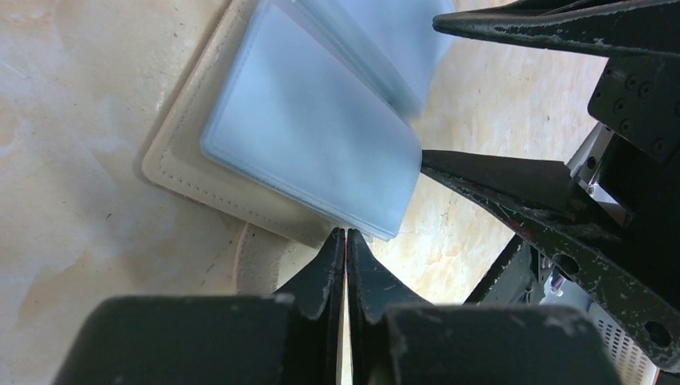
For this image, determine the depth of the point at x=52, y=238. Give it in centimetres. Depth: 9.0 centimetres.
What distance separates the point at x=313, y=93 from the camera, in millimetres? It's 121 millimetres away.
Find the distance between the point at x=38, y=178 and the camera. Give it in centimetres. 8.6 centimetres.
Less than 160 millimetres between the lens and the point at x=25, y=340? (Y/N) Y
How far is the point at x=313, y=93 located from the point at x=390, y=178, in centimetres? Roughly 5.0 centimetres in a straight line.
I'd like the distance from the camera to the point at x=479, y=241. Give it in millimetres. The point at x=479, y=241 sits about 279 millimetres away.
